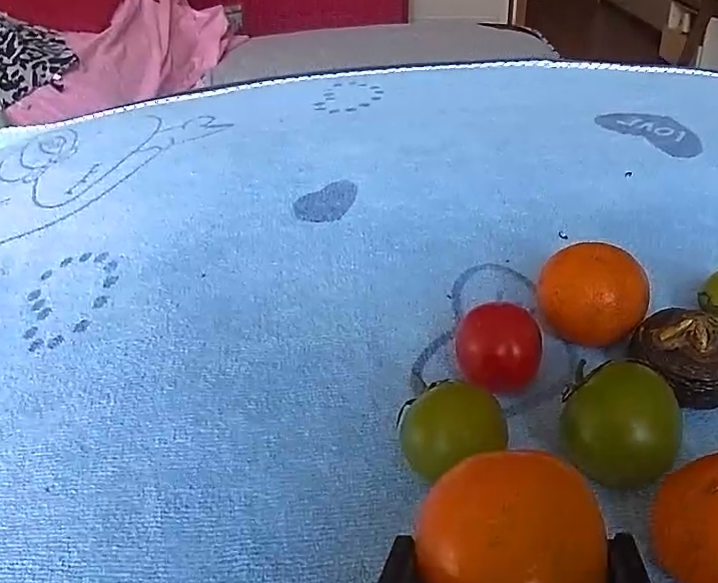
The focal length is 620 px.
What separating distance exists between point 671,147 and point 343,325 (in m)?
0.242

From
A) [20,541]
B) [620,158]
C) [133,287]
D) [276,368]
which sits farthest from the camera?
[620,158]

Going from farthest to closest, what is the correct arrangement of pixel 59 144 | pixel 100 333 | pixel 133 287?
1. pixel 59 144
2. pixel 133 287
3. pixel 100 333

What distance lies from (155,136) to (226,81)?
1.407 metres

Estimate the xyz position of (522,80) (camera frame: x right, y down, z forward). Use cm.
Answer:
(11.7, -16.7, 44.9)

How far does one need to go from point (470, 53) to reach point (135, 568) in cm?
180.2

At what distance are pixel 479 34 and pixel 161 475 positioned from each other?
2.054 m

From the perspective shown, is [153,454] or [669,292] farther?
[669,292]

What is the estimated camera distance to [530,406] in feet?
0.616

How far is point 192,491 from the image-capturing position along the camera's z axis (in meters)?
0.174

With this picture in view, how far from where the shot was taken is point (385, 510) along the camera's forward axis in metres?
0.163

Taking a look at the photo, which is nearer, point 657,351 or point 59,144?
point 657,351

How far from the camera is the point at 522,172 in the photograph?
12.32 inches

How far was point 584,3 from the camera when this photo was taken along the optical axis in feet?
14.728

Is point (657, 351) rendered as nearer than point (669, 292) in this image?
Yes

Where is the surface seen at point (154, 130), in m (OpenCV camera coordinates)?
(-0.147, -0.114, 0.408)

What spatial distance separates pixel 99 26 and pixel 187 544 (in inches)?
62.75

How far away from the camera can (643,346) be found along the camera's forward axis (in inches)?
7.18

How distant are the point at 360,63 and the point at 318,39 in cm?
38.1

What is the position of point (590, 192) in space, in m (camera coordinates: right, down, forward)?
(0.113, -0.052, 0.293)

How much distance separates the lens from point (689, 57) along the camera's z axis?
7.839 ft

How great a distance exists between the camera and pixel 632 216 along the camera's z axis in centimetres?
27.2

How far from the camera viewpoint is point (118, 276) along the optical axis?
267 mm
